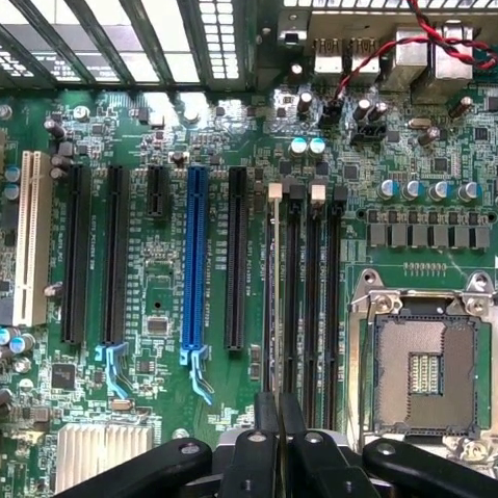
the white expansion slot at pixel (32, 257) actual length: 8.5 cm
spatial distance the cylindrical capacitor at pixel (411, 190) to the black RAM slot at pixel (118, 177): 14.6 cm
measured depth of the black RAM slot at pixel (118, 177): 20.5 cm
